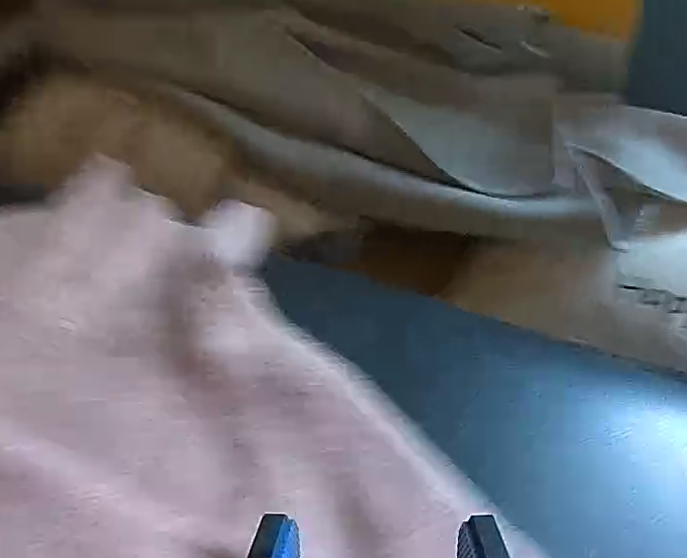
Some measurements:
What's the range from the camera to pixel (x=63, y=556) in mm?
about 158 millimeters
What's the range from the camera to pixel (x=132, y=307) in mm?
about 245 millimeters
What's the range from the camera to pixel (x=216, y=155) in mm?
about 553 millimeters
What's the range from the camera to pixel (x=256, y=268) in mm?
about 269 millimeters
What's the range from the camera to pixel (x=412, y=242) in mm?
about 524 millimeters
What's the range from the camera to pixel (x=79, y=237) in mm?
about 276 millimeters
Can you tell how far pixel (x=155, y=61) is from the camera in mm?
about 620 millimeters
